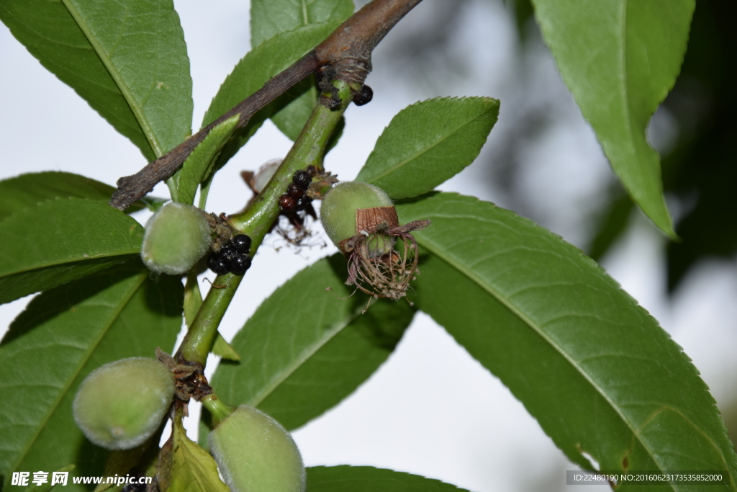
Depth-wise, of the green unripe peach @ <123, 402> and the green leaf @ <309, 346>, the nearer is the green unripe peach.
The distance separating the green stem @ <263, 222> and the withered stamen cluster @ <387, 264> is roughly 2.7 centimetres.
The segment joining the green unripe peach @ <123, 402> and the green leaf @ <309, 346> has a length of 5.6 centimetres.
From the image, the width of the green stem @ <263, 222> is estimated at 0.5 centimetres.
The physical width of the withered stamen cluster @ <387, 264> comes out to 1.3 centimetres.
